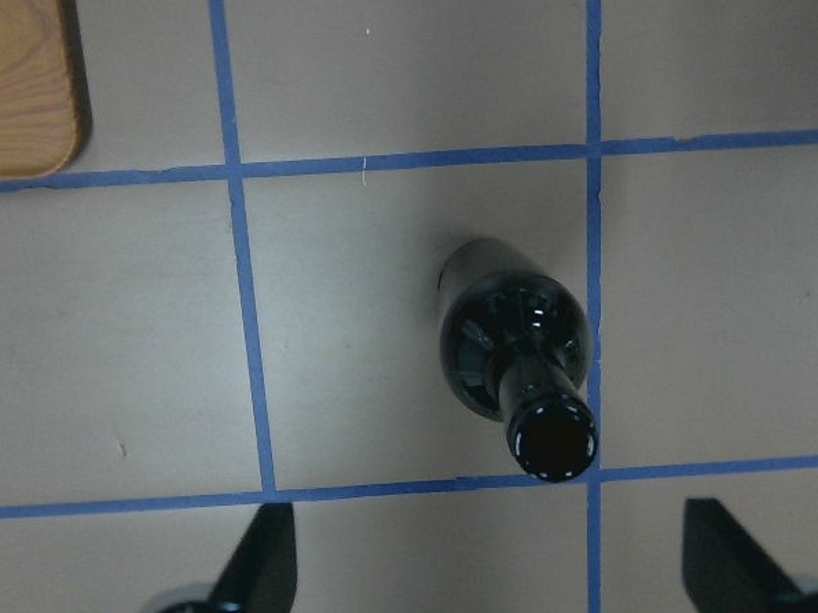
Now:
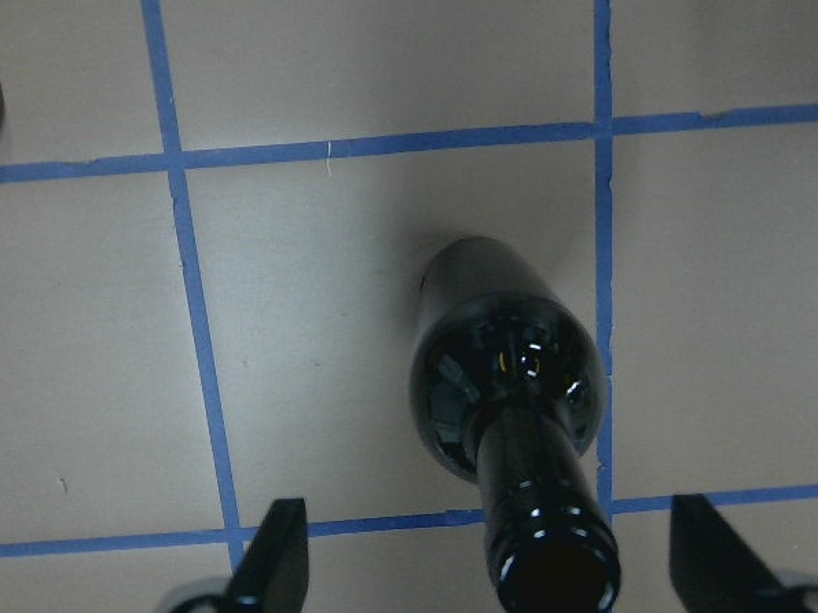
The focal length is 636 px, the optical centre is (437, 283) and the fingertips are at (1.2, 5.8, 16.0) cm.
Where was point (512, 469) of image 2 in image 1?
[522, 381]
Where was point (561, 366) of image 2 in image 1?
[559, 327]
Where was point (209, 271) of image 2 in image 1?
[259, 265]
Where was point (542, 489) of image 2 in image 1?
[543, 388]
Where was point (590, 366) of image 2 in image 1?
[581, 332]
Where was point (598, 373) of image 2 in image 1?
[587, 339]
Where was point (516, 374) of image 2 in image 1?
[524, 328]
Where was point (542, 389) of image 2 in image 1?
[544, 338]
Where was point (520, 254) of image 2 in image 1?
[522, 254]
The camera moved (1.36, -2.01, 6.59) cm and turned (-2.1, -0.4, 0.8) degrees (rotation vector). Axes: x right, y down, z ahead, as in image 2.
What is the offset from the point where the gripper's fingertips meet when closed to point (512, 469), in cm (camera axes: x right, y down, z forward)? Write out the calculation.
In image 1: (522, 381)
Lens distortion: small
With the camera's turn undone = (522, 381) rotated by (2.1, 0.4, -0.8) degrees = (527, 356)
Shift in y = 356 − 469 = -113 px
Pixels from centre = 356 − 283 = 73 px
Depth = (focal length × move down − pixels from centre × move ahead) ÷ shift = (636 × (-2.01) − 73 × 6.59) ÷ (-113) = (-1278.36 − 481.07) ÷ (-113) = -1759.43 ÷ (-113) = 15.6 cm
Right of the camera = (x − centre x) × depth ÷ focal length = (512 − 437) × 15.6 ÷ 636 = 1.8 cm
Down from the camera = (y − centre y) × depth ÷ focal length = (469 − 283) × 15.6 ÷ 636 = 4.6 cm
Offset = (right, down, depth) − fingertips = (1.8, 4.6, 15.6) − (1.2, 5.8, 16.0) = (0.6, -1.2, -0.4) cm
Is that point where the fingertips would close? maybe
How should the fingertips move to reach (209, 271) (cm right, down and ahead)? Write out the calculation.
In image 1: (259, 265)
Lens distortion: small
With the camera's turn undone = (259, 265) rotated by (2.1, 0.4, -0.8) degrees = (263, 244)
Shift in x = 263 − 209 = 54 px
Pixels from centre = 263 − 437 = -174 px
Depth = (focal length × move right − pixels from centre × move ahead) ÷ shift = (636 × 1.36 − (-174) × 6.59) ÷ 54 = (864.96 − (-1146.66)) ÷ 54 = 2011.62 ÷ 54 = 37.3 cm
Right of the camera = (x − centre x) × depth ÷ focal length = (209 − 437) × 37.3 ÷ 636 = -13.4 cm
Down from the camera = (y − centre y) × depth ÷ focal length = (271 − 283) × 37.3 ÷ 636 = -0.7 cm
Offset = (right, down, depth) − fingertips = (-13.4, -0.7, 37.3) − (1.2, 5.8, 16.0) = (-14.6, -6.5, 21.3) cm
Is that point where the fingertips would close? no
